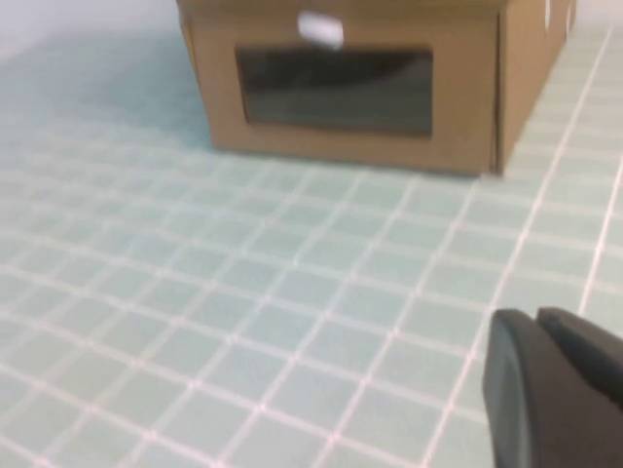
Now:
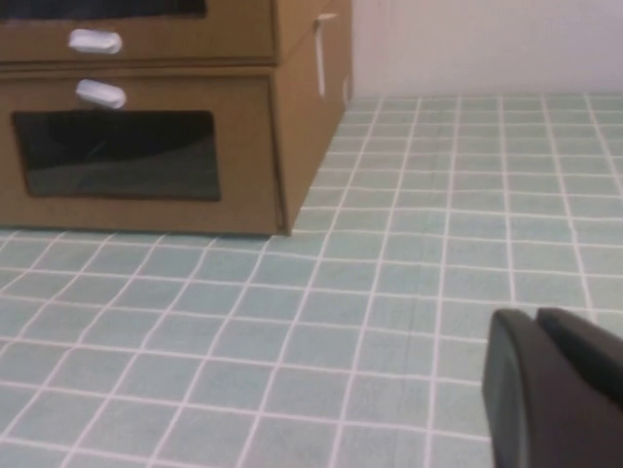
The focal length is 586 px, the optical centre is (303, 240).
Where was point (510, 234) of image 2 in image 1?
out of view
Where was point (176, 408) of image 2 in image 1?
[387, 334]
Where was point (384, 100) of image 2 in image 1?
[613, 30]
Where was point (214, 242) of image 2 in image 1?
[419, 177]
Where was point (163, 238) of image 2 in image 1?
[368, 172]
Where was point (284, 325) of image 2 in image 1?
[496, 270]
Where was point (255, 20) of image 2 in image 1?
out of view
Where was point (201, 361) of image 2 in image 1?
[409, 295]
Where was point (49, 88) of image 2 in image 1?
[274, 18]
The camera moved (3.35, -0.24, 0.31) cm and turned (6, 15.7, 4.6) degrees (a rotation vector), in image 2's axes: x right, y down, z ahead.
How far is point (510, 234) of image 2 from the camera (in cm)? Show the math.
Match in image 1: out of view, so can't triangulate
Estimated depth: about 48.3 cm
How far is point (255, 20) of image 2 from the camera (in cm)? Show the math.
Match in image 1: out of view, so can't triangulate
Estimated depth: about 41.5 cm
